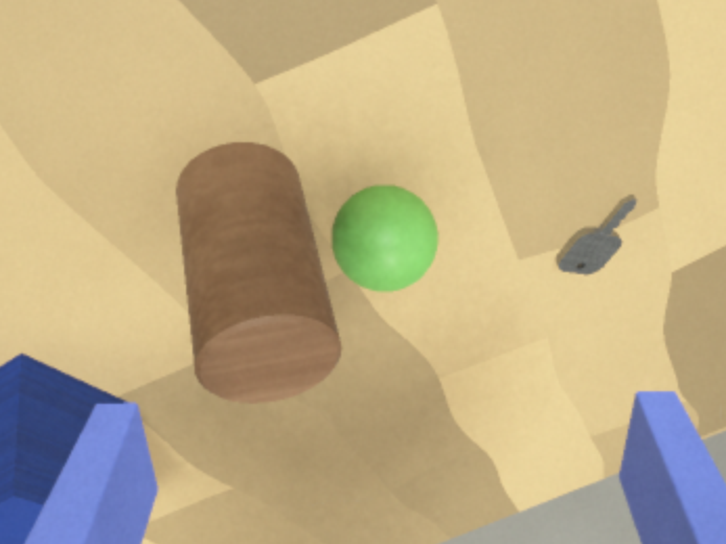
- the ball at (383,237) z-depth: 24 centimeters
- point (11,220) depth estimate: 25 centimeters
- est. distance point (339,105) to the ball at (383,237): 4 centimeters
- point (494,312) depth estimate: 34 centimeters
